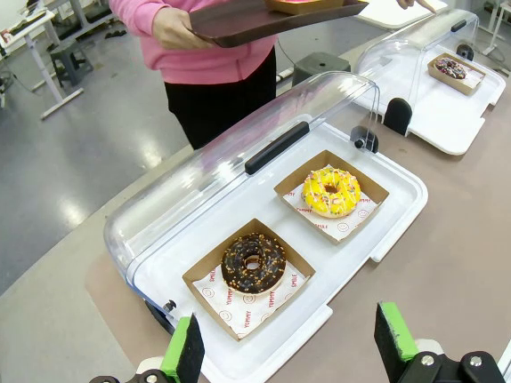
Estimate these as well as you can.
To reach the cardboard box seen at (326, 157), the dark sprinkled donut seen at (446, 66) would have to move horizontally in the image, toward the left.
In image terms, the vertical direction the yellow donut seen at (331, 190) must move to reach the chocolate donut seen at (255, 248) is down.
toward the chocolate donut seen at (255, 248), the camera-relative depth direction for the dark sprinkled donut seen at (446, 66): closer
Since the chocolate donut seen at (255, 248) won't move, the dark sprinkled donut seen at (446, 66) must go to the left in the image to meet it.
The horizontal direction the dark sprinkled donut seen at (446, 66) must move in the image to reach the yellow donut seen at (331, 190) is left.
In image terms, the vertical direction the cardboard box seen at (326, 157) must move to reach the dark sprinkled donut seen at (446, 66) is up.
